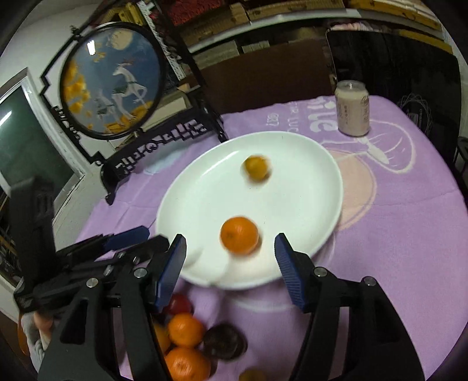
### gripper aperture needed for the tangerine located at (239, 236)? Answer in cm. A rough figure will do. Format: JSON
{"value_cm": 4}

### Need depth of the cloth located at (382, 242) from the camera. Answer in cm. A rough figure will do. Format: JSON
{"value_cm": 13}

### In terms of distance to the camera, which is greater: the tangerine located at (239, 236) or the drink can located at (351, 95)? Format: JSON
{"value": "drink can"}

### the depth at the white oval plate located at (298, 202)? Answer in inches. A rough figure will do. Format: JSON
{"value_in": 8}

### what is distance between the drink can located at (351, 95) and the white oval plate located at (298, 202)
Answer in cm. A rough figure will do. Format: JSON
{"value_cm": 20}

